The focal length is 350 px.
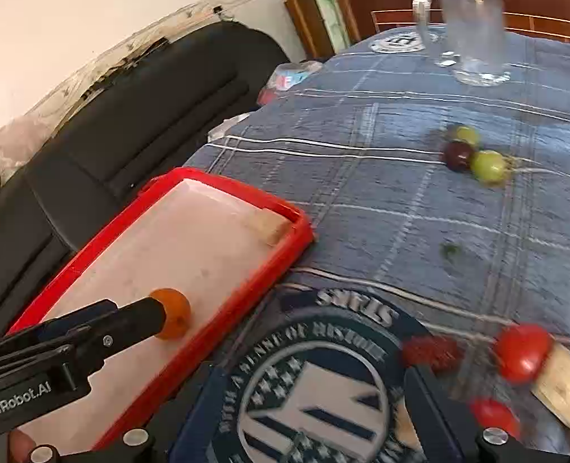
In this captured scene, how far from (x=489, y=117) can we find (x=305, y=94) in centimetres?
26.5

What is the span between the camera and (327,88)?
459mm

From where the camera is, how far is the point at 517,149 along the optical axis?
0.24 meters

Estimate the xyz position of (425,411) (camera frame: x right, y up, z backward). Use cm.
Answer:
(3.9, -4.9, -8.1)

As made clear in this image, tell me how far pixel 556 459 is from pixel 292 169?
0.32 metres

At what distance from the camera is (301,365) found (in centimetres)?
18.7

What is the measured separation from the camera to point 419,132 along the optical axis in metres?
0.30

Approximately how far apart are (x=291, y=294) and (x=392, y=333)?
0.07 metres

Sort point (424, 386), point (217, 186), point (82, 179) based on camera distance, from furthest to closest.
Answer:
1. point (82, 179)
2. point (217, 186)
3. point (424, 386)

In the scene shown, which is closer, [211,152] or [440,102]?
[440,102]

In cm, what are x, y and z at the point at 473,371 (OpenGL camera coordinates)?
(9.5, -6.9, -14.5)

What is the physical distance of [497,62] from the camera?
1.080 ft

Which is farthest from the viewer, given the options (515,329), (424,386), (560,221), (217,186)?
(217,186)

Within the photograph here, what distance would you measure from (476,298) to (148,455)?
182mm

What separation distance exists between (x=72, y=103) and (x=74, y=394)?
3.990 feet

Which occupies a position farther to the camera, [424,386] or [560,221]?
[560,221]

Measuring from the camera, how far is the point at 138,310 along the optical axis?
153 millimetres

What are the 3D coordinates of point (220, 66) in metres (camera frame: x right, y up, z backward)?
(-0.236, 0.593, -1.121)

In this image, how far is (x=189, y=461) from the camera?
71 millimetres

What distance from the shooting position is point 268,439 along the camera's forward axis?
160 mm

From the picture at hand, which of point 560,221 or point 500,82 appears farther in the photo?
point 500,82

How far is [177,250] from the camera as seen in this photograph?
30.1cm

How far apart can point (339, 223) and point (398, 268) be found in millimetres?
65
